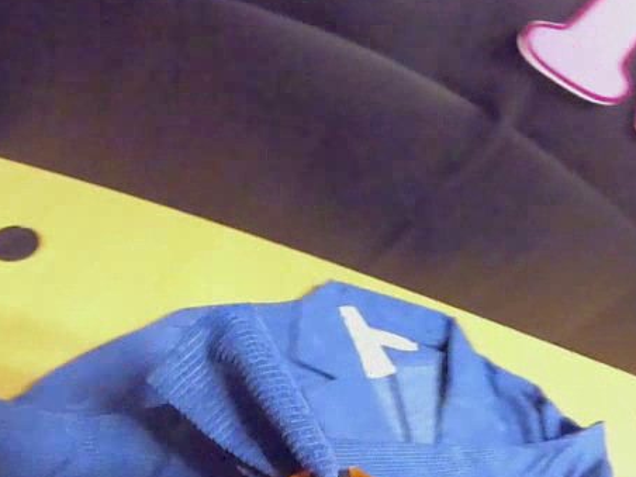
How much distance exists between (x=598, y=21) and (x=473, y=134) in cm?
18.4

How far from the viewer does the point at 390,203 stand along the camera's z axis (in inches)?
17.93

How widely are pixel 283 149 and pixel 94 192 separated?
8.65 inches

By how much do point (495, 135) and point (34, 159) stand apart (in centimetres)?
50.1

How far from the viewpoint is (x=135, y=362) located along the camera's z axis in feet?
0.902

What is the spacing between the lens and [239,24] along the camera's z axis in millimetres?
355

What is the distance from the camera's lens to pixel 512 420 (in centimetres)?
39.9

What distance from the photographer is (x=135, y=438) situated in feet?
0.734

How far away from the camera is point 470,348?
0.465m

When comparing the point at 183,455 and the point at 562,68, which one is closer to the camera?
the point at 183,455

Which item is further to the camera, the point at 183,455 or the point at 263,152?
the point at 263,152

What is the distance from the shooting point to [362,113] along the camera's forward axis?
398 mm

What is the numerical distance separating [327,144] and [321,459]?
34.3 centimetres

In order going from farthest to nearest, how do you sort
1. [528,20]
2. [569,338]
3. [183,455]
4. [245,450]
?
[569,338] > [528,20] > [183,455] > [245,450]

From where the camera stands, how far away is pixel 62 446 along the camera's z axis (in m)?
0.202

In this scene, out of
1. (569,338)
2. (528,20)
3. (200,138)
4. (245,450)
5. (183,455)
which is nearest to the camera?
(245,450)

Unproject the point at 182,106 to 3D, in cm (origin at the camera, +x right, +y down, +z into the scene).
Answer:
(-13.0, -15.0, 40.9)

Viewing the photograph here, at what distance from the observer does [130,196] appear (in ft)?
1.563

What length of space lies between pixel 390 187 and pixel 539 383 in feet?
1.091

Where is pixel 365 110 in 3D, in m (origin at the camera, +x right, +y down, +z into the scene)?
(0.042, -0.134, 0.396)

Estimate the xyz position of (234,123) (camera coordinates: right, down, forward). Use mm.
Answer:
(-79, -127, 415)

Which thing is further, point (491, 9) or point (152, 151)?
point (152, 151)

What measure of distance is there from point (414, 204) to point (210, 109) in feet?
0.751
